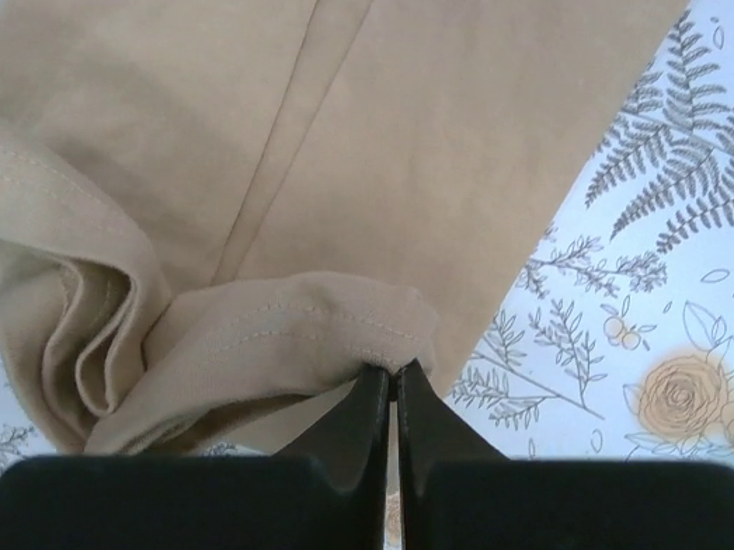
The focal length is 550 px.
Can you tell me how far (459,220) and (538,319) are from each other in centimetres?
5.6

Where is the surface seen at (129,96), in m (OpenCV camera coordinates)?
(-0.096, -0.073, 0.231)

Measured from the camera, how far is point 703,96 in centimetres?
22.2

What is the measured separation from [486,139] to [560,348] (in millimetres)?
97

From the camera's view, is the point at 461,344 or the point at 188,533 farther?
the point at 461,344

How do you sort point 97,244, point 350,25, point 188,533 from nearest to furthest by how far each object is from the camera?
point 188,533 → point 97,244 → point 350,25

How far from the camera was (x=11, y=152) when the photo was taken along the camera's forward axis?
0.152 meters

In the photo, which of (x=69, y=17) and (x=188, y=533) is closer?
(x=188, y=533)

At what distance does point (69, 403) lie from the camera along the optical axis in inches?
6.64

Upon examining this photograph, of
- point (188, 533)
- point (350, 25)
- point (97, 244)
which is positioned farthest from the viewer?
point (350, 25)

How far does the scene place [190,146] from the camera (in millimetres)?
234

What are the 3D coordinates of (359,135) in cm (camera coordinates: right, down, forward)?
(-0.3, -5.7, 23.0)

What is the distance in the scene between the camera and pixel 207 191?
236 mm

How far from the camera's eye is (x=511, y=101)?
0.225m

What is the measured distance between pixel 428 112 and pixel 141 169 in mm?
122

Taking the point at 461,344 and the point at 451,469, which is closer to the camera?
the point at 451,469

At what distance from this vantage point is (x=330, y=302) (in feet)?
0.435

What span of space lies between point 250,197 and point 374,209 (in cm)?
5.2

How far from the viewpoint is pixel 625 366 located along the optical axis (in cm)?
24.1

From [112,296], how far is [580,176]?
0.183 meters

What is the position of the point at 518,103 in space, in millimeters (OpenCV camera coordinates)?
(62, -71, 225)

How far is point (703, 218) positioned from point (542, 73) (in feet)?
0.307

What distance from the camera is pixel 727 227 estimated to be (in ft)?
0.752
